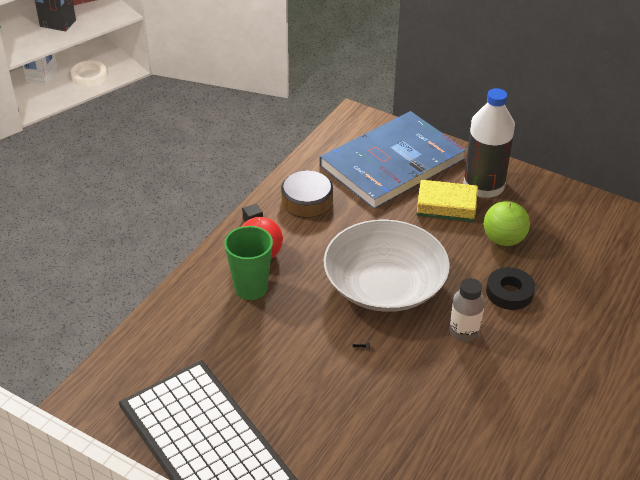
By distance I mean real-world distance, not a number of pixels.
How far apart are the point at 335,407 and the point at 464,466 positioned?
19.1cm

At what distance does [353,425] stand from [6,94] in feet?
6.279

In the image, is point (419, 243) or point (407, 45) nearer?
point (419, 243)

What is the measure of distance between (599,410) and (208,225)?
1.524 metres

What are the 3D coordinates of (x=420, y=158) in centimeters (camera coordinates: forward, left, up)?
(179.6, -17.1, 13.8)

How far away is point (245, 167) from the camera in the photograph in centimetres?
295.2

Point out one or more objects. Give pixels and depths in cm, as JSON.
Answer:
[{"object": "bottle", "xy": [490, 146], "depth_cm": 168.2}, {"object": "sponge", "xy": [447, 200], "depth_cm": 170.7}]

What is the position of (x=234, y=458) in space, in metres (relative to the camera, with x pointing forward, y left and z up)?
(1.356, 0.110, -0.280)

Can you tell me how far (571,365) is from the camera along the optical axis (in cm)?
149.4

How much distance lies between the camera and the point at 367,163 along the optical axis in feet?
5.857

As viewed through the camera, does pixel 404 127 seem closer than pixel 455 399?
No

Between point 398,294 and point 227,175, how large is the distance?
1.415 metres

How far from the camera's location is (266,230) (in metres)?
1.603

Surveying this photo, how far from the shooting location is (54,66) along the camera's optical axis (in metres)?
3.260

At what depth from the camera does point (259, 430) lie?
140.9 cm

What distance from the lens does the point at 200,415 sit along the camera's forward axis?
1406mm

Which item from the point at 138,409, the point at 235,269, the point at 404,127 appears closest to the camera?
the point at 138,409

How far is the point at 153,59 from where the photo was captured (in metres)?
3.232
